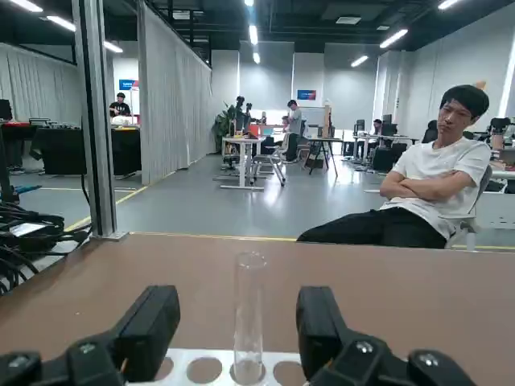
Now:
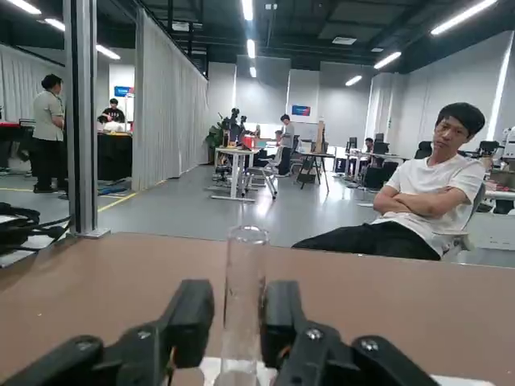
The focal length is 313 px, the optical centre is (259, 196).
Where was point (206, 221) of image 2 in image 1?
[216, 211]
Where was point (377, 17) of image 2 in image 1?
out of view
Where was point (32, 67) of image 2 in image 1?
[37, 64]
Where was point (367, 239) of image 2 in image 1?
[374, 225]
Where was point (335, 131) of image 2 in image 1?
[343, 114]
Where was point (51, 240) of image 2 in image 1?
[77, 243]
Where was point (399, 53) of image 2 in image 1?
[406, 30]
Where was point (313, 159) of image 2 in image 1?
[320, 144]
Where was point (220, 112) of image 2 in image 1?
[225, 101]
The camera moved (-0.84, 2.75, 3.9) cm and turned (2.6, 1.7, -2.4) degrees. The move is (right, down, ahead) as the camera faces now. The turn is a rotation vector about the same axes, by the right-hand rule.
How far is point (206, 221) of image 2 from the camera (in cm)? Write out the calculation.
Match in image 1: (216, 211)
Lens distortion: small
With the camera's turn undone = (216, 211) rotated by (-2.6, -1.7, 2.4) degrees = (205, 223)
Disparity in y = 223 - 221 = 2 px, too small to triangulate
Depth by eye ≈ 354.3 cm
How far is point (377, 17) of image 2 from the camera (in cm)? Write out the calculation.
Match in image 1: out of view, so can't triangulate
Depth by eye ≈ 575.9 cm
